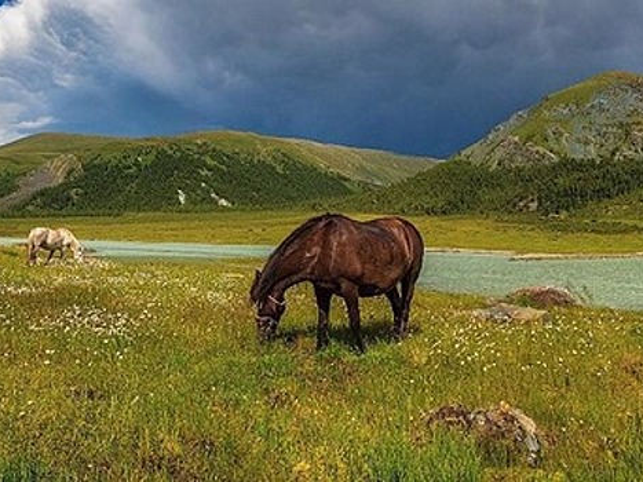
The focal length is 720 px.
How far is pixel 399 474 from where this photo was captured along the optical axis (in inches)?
294

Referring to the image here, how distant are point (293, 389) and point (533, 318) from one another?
12.6m

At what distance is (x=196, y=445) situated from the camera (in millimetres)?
8532

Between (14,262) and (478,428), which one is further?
(14,262)

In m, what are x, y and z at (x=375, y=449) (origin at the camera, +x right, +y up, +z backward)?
(0.62, -2.39, -8.22)

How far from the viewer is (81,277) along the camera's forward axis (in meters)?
35.1

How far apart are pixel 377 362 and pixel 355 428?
5846mm

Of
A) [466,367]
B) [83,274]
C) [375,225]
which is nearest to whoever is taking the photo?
[466,367]

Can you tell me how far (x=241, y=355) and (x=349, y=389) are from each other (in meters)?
3.64

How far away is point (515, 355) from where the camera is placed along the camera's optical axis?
51.1 feet

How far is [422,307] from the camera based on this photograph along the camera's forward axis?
28.3m

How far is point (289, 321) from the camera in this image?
865 inches

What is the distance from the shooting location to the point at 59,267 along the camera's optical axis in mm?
44348

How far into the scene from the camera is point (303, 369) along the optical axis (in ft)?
47.7

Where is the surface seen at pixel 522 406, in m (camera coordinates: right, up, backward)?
(3.20, -2.65, -11.22)

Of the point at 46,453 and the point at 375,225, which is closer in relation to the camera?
the point at 46,453

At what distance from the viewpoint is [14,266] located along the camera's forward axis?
158 feet

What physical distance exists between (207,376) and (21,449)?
6042mm

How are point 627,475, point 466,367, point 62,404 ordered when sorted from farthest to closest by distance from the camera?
point 466,367 → point 62,404 → point 627,475

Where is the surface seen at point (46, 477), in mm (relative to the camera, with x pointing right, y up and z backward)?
(-2529, -2191, -7013)

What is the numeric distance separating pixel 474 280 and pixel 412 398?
52.7 metres

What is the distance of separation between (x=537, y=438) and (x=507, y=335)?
32.2 feet

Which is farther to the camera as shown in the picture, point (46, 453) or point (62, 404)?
point (62, 404)
